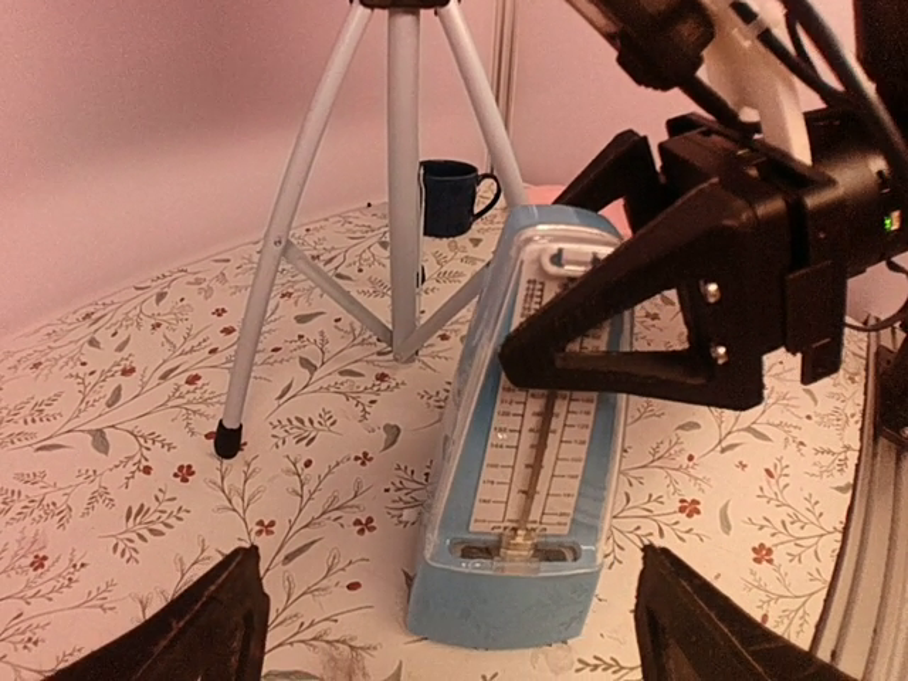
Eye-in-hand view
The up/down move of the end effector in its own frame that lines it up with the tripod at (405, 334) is 6.7 centimeters down.
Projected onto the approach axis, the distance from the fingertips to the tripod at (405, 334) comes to 26.2 centimeters.
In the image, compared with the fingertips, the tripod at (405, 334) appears higher.
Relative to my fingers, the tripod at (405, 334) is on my left.
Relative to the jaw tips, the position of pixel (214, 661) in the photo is lower.
